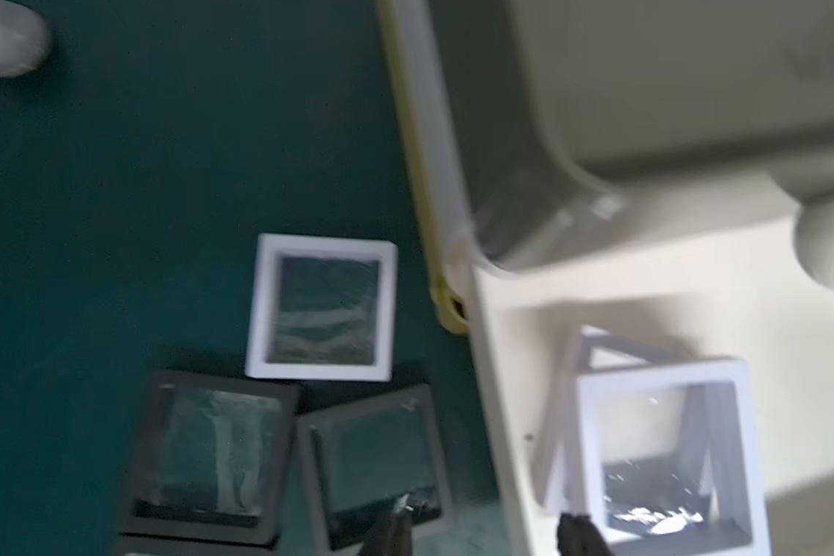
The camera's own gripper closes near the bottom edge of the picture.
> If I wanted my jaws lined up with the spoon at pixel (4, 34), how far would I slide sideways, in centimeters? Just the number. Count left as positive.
+24.6
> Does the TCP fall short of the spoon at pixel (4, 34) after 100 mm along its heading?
yes
